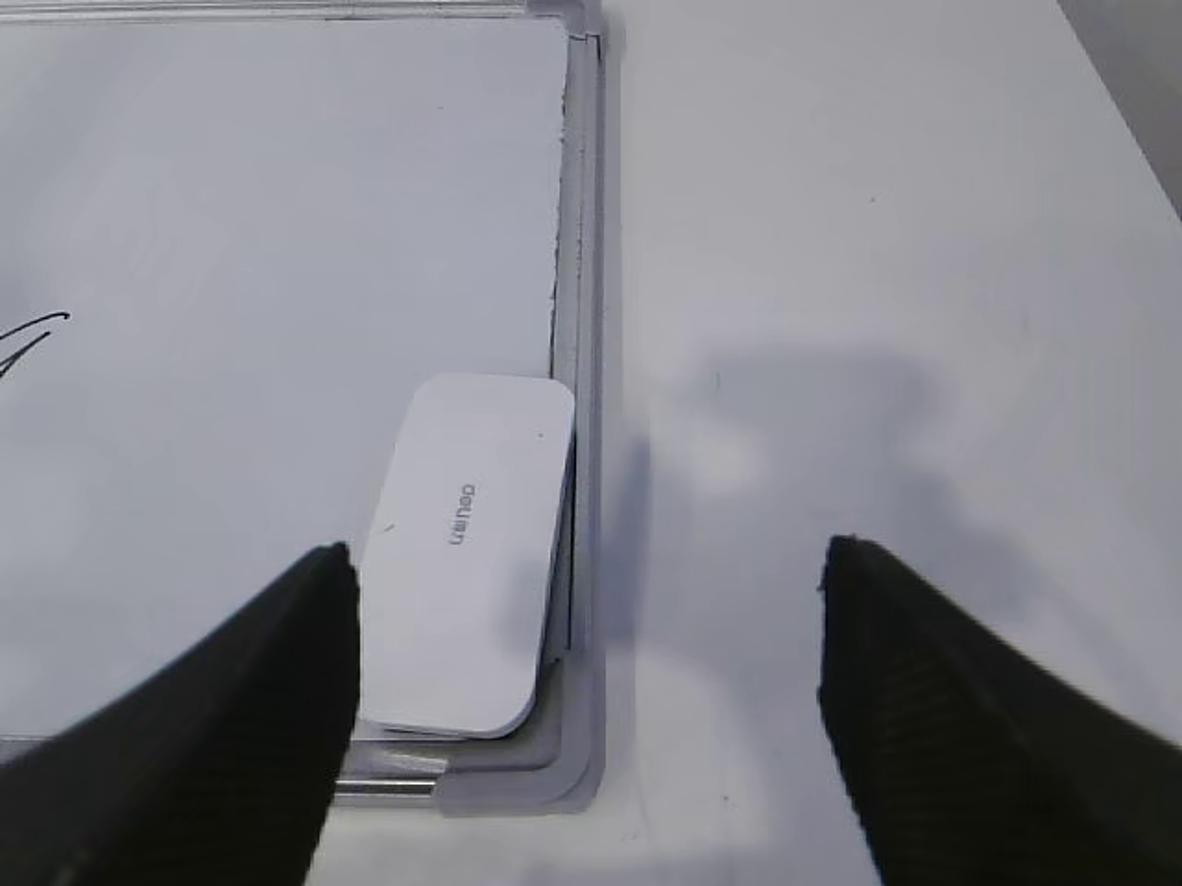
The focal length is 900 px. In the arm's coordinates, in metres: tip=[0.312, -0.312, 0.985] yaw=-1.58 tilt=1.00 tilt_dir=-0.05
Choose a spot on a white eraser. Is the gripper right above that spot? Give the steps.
White eraser: pixel (457, 563)
Where the gripper would land: (546, 814)
Error right in the image ≈ -0.030 m
Error up in the image ≈ 0.073 m
Image right, in the arm's axes = (cos(yaw), sin(yaw)) = (cos(-1.58), sin(-1.58)) = (-0.009, -1.000)
Image up, in the arm's axes = (-sin(yaw), cos(yaw)) = (1.000, -0.009)
Move = error right × image right + error up × image up = -0.030 × (-0.009, -1.000) + 0.073 × (1.000, -0.009) = (0.073, 0.029) m
New position = tip + move = (0.312, -0.312) + (0.073, 0.029) = (0.385, -0.283) m
Distance to move = √(0.073² + 0.029²) = 0.079 m
Lined up (within 0.02 m)? 0.079 ≥ 0.02, so no
